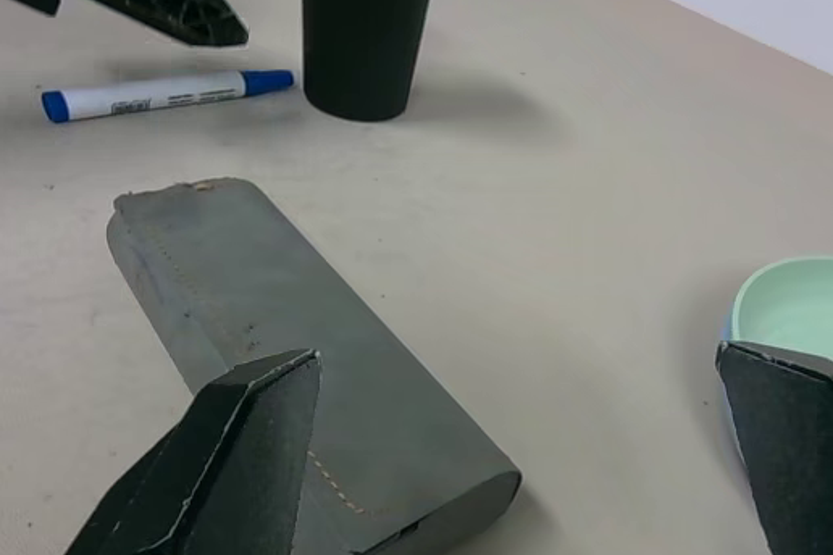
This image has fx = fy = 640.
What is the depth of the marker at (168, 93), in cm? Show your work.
Physical span ≈ 12.4 cm
Endpoints: (44, 108), (293, 80)
Apparent span = √((293 - 44)² + (108 - 80)²) = 251 px
Depth = focal length × physical span / apparent span = 640 × 12.4 / 251 = 31.6 cm
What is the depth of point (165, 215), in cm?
20.6
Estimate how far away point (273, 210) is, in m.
0.221
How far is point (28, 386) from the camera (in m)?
0.188
